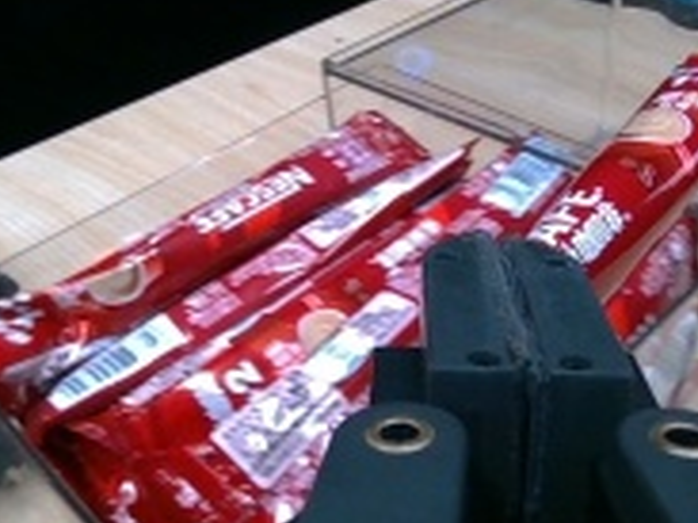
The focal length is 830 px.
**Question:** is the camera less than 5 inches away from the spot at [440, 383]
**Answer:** Yep.

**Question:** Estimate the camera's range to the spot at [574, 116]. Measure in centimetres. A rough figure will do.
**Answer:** 40 centimetres.

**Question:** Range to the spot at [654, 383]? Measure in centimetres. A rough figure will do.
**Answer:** 20 centimetres.

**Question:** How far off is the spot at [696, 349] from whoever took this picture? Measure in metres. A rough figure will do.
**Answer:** 0.21 metres.

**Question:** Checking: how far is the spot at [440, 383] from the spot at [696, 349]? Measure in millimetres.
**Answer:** 160 millimetres.

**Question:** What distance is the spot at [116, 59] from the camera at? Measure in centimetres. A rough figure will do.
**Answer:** 115 centimetres.

